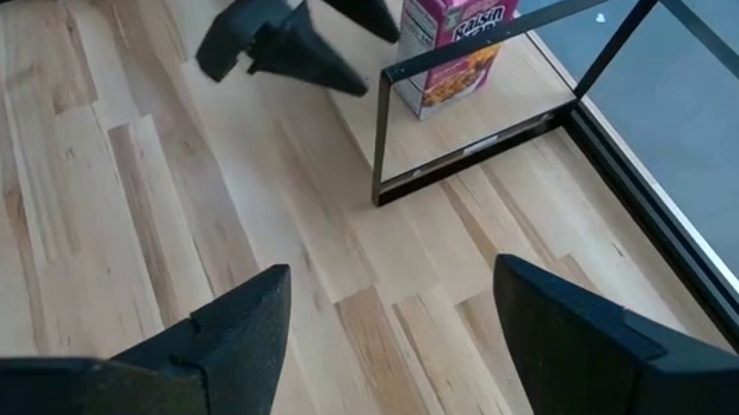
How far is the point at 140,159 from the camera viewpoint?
0.418 metres

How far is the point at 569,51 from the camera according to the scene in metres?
1.571

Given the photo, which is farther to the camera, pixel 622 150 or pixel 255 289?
pixel 622 150

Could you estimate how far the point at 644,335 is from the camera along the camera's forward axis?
6.8 cm

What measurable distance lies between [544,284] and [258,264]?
32.4 cm

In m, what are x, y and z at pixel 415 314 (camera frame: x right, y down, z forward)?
(0.037, 0.087, 0.372)

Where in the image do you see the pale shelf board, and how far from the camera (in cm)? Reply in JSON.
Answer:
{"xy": [516, 91], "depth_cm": 40.0}

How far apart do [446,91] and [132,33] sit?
1.159ft

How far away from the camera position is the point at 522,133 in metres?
0.436

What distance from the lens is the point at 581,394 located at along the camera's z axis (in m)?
0.074

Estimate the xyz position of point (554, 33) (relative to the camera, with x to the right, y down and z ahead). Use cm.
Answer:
(65.5, -61.8, 160.2)

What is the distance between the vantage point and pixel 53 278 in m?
0.372

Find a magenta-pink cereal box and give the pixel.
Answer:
(461, 31)

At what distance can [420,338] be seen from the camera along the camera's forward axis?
0.364 metres

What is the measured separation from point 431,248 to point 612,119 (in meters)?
1.327

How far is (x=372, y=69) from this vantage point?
1.340ft

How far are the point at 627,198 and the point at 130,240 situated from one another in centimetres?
44.4

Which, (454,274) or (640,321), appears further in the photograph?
(454,274)

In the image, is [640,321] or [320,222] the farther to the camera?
[320,222]
